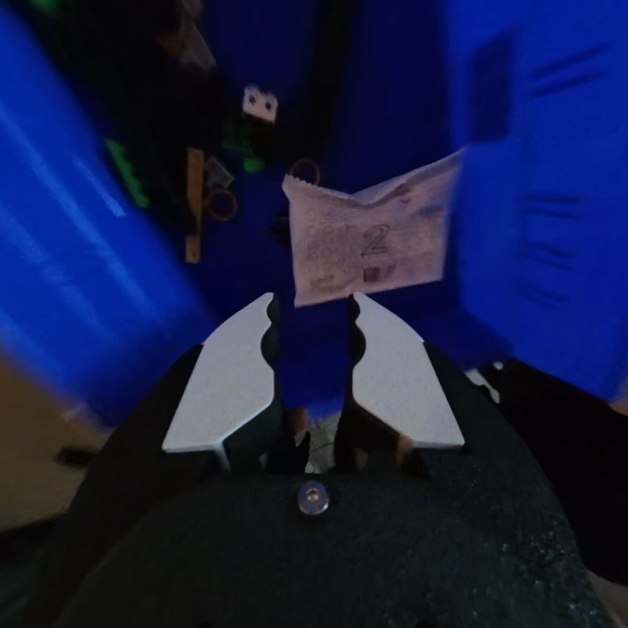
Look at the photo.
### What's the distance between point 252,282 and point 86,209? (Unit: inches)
Straight line: 4 in.

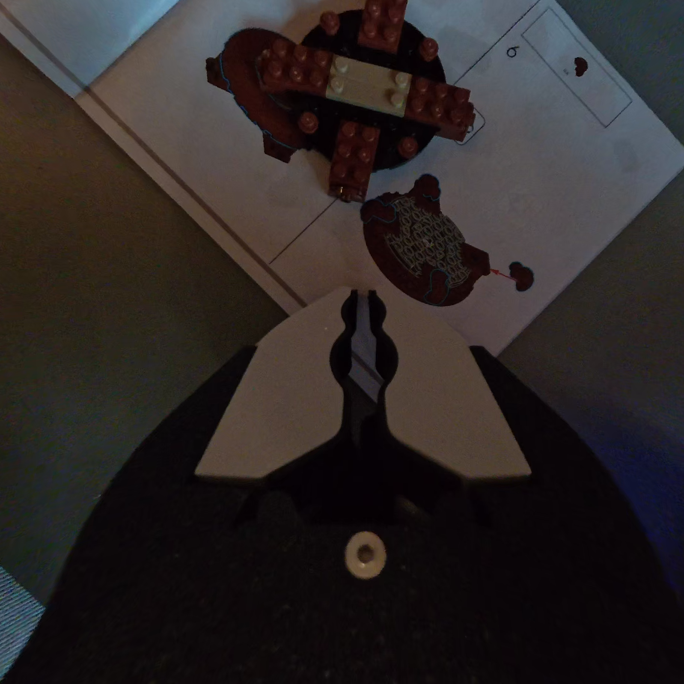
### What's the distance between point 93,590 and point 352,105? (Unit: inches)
Straight line: 6 in.

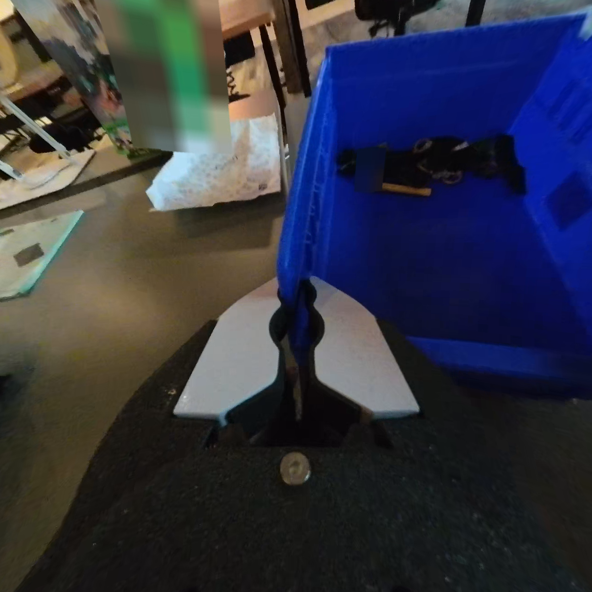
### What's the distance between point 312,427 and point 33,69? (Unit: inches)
Straight line: 113 in.

